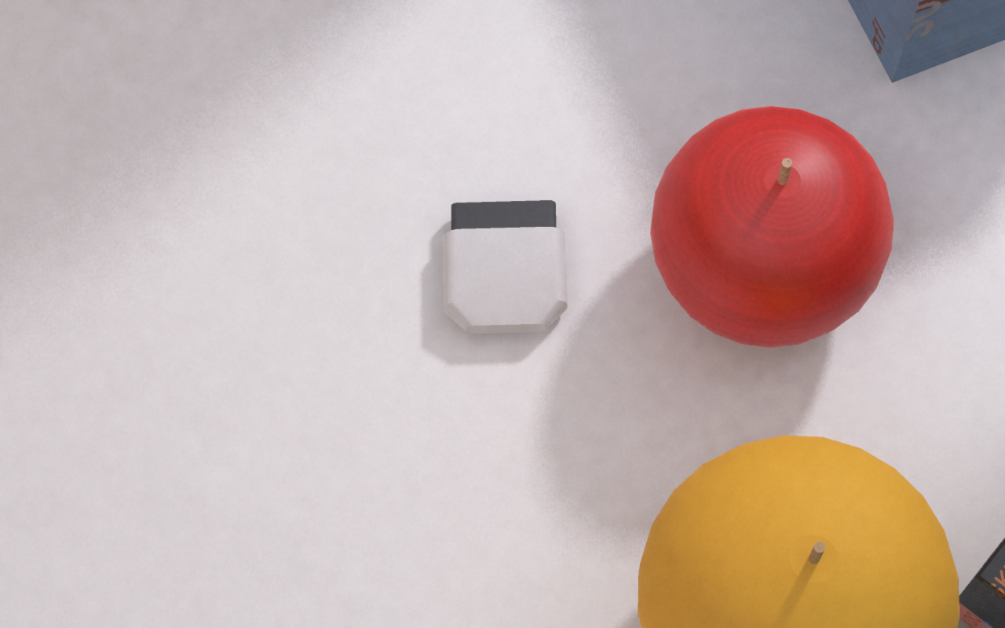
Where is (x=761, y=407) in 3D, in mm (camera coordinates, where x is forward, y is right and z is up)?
(539, 68, -25)

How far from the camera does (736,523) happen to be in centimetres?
46.0

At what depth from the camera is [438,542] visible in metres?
0.528

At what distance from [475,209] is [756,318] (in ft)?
0.289

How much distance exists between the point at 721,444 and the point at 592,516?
0.129 ft

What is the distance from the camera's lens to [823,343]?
1.787ft

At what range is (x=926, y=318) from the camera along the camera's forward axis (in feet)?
1.793

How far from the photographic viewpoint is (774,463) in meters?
0.469

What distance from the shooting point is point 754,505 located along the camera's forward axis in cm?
46.1

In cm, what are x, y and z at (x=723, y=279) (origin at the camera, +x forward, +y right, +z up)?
(50.3, 5.4, 0.9)

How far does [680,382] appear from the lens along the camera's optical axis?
0.542 meters

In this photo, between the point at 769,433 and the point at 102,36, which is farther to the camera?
the point at 102,36

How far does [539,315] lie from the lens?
0.540m

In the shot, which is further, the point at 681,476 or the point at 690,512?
the point at 681,476

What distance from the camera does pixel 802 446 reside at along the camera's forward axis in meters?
0.475

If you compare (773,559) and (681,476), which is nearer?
(773,559)

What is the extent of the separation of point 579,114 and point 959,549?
6.19 inches

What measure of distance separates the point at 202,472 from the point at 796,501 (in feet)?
0.536

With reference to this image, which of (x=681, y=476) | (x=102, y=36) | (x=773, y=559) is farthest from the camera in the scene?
(x=102, y=36)

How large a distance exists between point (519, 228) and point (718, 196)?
0.219 ft

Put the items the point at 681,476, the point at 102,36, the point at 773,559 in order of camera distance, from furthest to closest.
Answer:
the point at 102,36 → the point at 681,476 → the point at 773,559

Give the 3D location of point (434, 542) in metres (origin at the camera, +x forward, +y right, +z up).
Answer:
(0.528, -0.018, -0.059)

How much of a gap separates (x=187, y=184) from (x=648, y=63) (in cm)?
13.3
